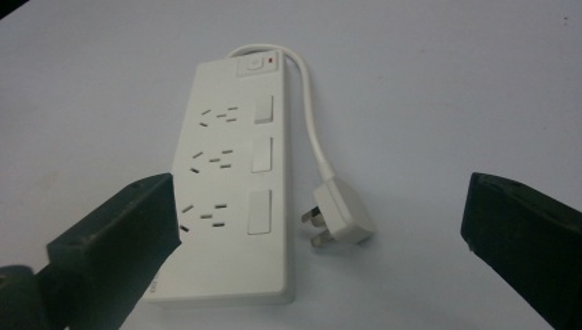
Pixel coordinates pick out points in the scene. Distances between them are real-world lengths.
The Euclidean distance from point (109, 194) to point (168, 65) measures 0.166 metres.
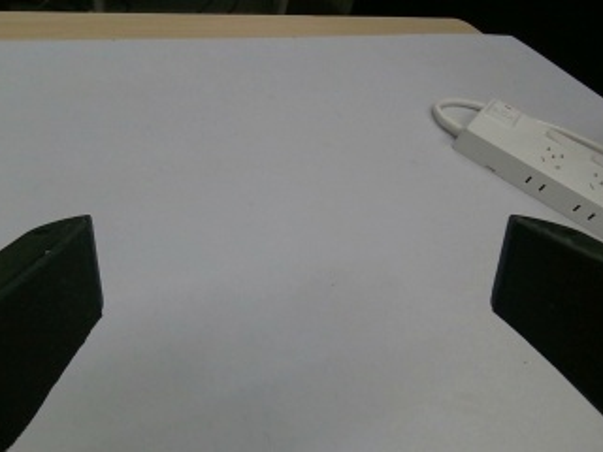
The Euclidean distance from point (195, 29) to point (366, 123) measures 0.219 metres.
